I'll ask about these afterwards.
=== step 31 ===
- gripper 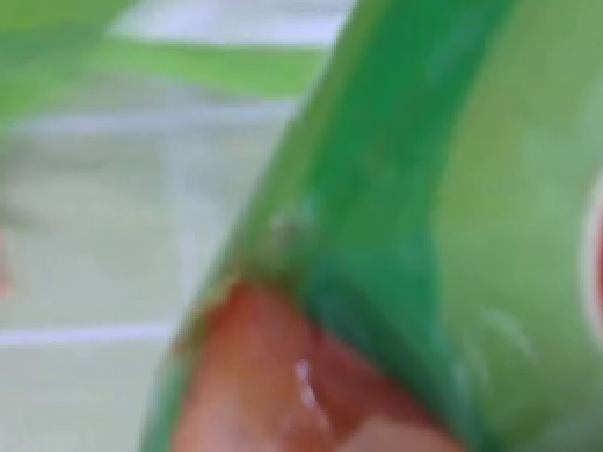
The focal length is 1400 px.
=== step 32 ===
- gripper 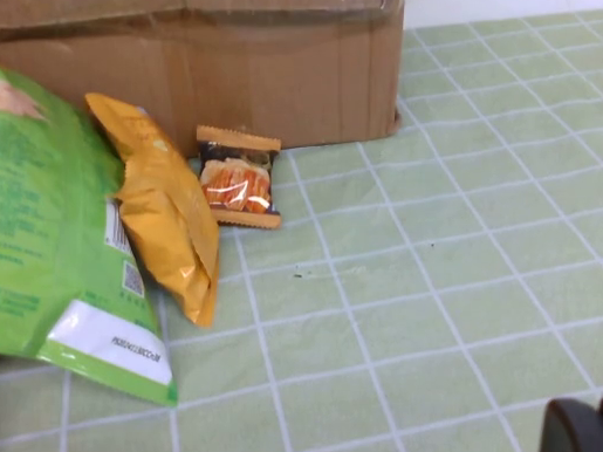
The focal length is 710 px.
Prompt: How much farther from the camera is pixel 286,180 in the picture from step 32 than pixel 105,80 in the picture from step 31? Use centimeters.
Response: 20.0

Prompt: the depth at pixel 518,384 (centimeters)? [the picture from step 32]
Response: 32.5

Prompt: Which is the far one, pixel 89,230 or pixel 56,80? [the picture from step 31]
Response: pixel 89,230

